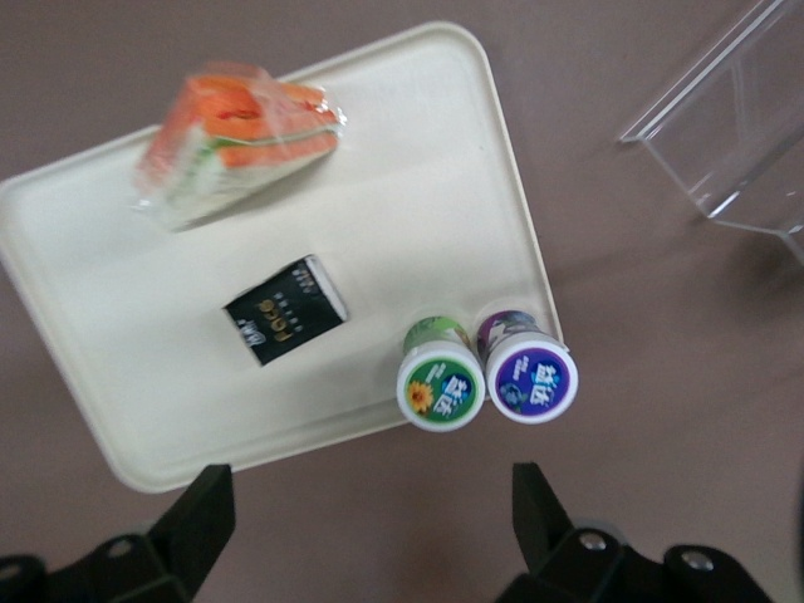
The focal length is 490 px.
(1) What's the distance from the claw tips to the tray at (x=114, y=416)? Use a full sentence.
Solution: Distance from the claw tips to the tray is estimated at 35 cm.
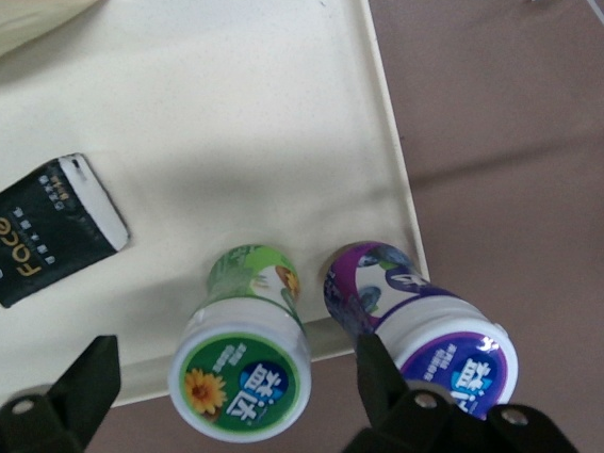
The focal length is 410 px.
(2) What's the distance from the claw tips to the green gum at (x=243, y=369)? Use a full sentence.
Solution: Distance from the claw tips to the green gum at (x=243, y=369) is estimated at 1 cm.
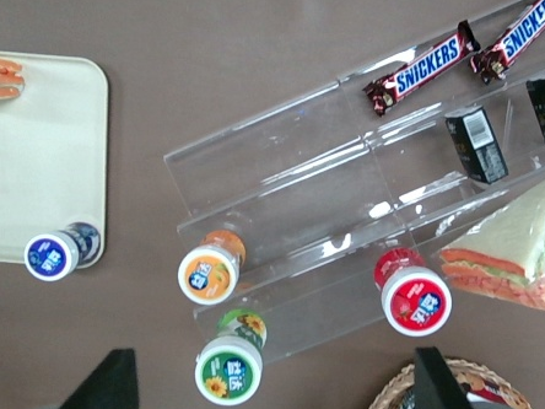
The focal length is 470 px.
(3) What's the distance from the claw tips to the green gum at (x=228, y=366)? Use a full sentence.
Solution: Distance from the claw tips to the green gum at (x=228, y=366) is estimated at 27 cm.
